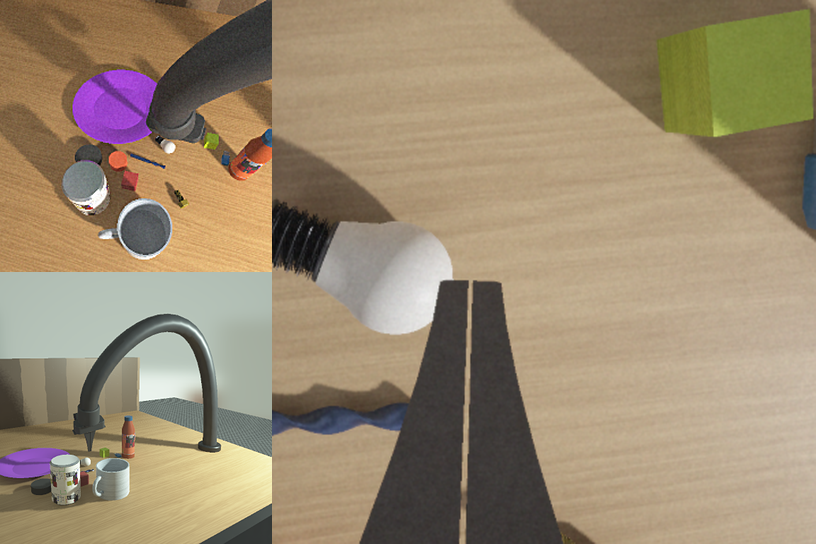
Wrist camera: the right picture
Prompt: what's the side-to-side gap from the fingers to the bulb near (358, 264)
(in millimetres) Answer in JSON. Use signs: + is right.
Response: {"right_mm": -27}

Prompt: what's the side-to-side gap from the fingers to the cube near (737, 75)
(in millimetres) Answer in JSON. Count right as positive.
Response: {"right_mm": 63}

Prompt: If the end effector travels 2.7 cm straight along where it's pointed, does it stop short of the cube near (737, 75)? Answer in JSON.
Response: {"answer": true}

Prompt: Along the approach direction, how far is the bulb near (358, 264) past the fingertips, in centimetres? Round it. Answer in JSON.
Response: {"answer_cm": 2}

